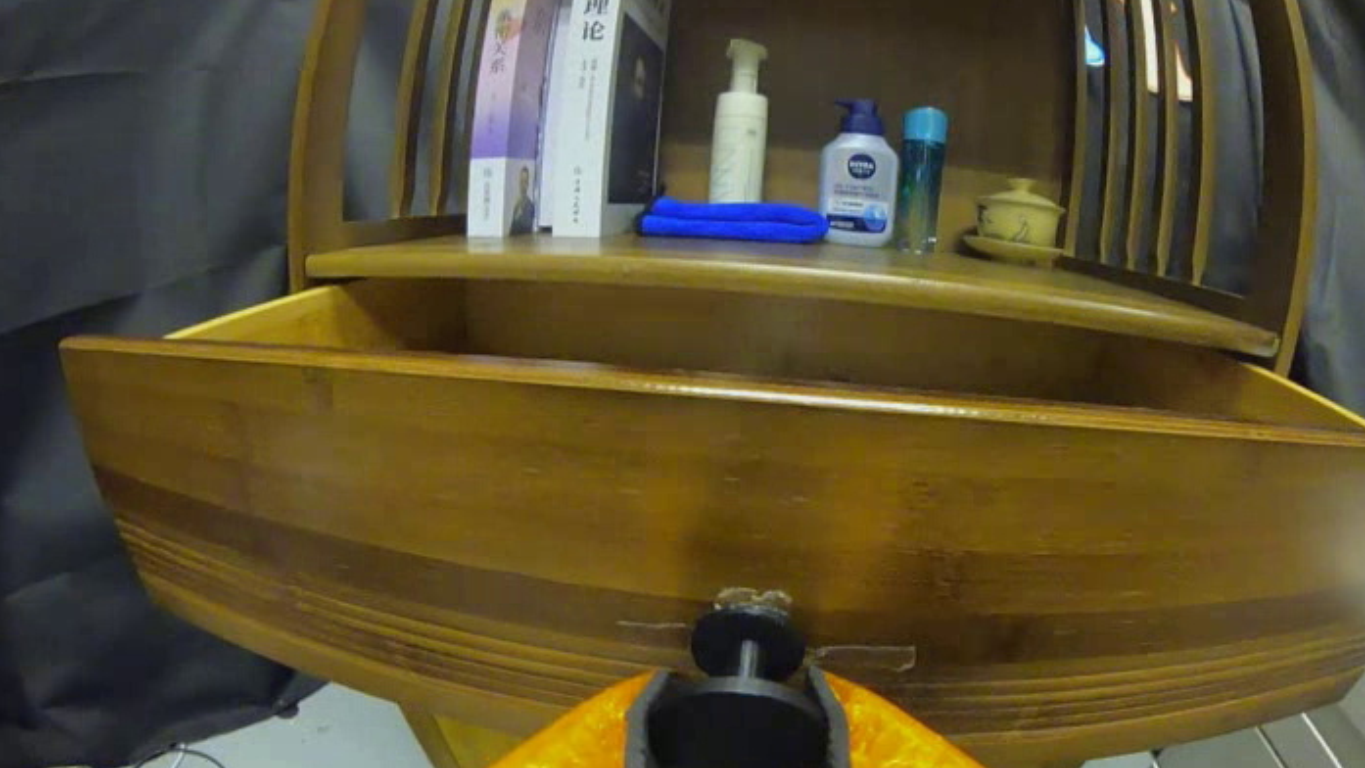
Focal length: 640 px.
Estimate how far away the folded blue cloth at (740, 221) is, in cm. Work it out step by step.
True size ≈ 13.8 cm
Opposite edges: (637, 218), (827, 225)
Size in pixels = √((827 - 637)² + (225 - 218)²) = 190 px
Depth = focal length · true size / size in pixels = 640 · 13.8 / 190 = 46.5 cm
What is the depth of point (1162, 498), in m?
0.128
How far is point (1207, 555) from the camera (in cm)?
13.3
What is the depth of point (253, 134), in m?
0.567
